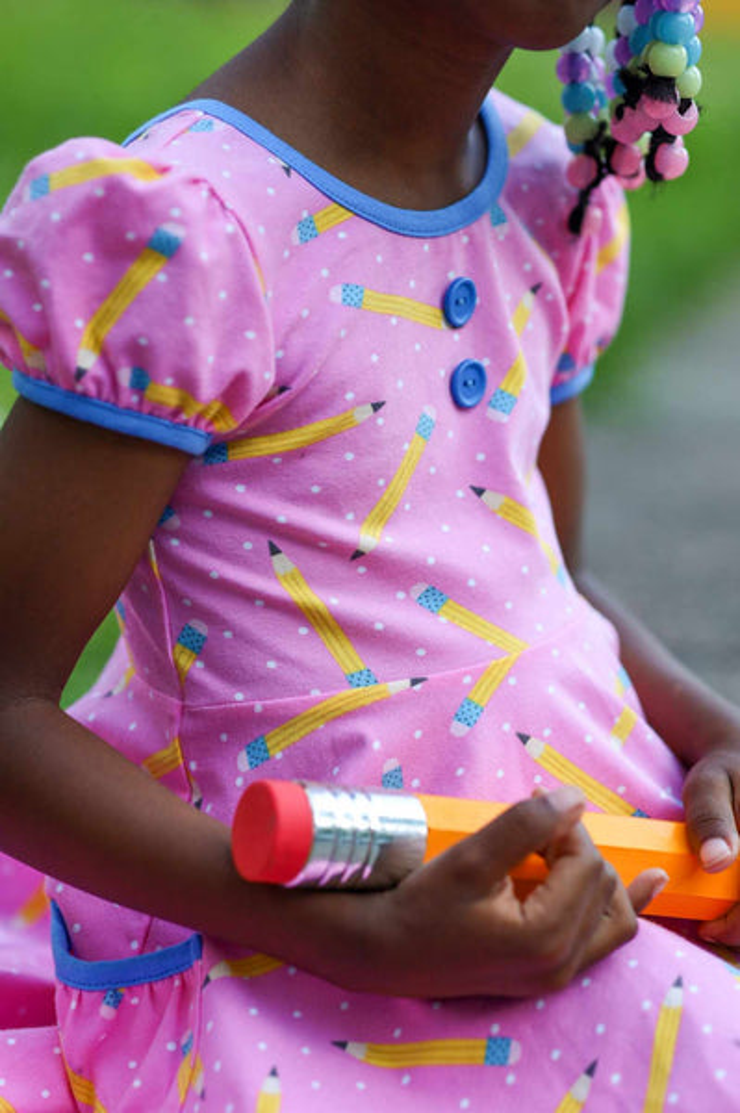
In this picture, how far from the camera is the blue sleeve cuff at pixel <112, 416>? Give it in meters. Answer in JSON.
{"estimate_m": 0.910}

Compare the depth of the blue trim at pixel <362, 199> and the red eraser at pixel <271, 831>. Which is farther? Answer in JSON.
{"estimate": "blue trim"}

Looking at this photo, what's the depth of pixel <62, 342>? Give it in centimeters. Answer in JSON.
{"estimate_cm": 89.9}

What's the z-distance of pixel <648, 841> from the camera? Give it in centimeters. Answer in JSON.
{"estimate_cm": 97.5}

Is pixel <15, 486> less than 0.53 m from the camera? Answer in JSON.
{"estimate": false}

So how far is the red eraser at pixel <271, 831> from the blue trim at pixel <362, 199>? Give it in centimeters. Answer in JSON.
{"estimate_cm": 28.1}

